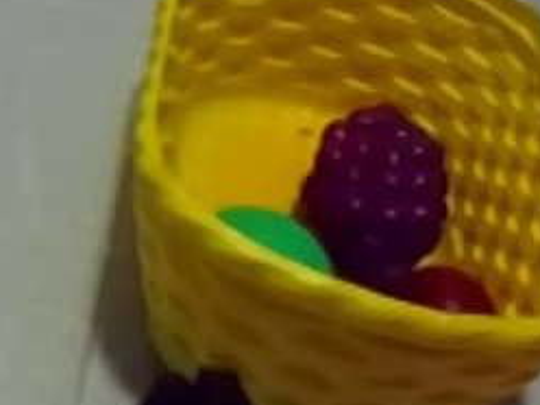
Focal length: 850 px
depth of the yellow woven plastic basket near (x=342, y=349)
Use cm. approx. 23.2 cm
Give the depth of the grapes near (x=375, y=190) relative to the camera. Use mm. approx. 351 mm
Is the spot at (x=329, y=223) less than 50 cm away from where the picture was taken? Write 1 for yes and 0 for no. 1
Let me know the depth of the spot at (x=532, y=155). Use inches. approx. 14.1 in
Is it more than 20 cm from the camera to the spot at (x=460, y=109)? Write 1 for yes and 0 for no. 1
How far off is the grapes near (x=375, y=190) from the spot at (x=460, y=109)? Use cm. approx. 8.6 cm
